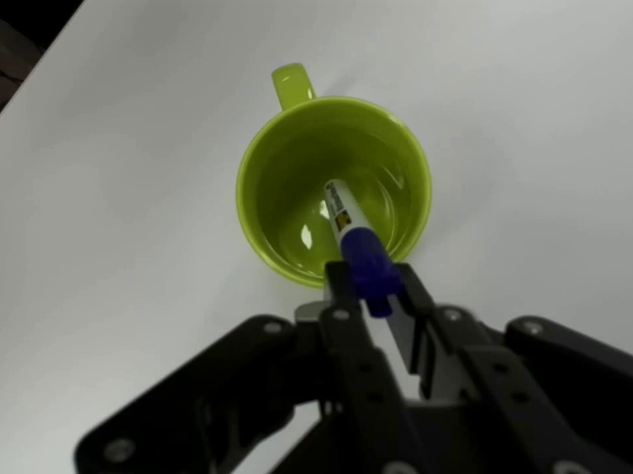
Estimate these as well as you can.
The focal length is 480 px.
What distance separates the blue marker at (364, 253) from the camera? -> 17.3 centimeters
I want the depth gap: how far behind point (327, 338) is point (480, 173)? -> 18.7 centimeters
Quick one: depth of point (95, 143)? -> 32.4 centimeters
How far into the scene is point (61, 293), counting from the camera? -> 31.4 centimeters
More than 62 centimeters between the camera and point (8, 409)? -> no
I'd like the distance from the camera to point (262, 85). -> 32.1 centimeters
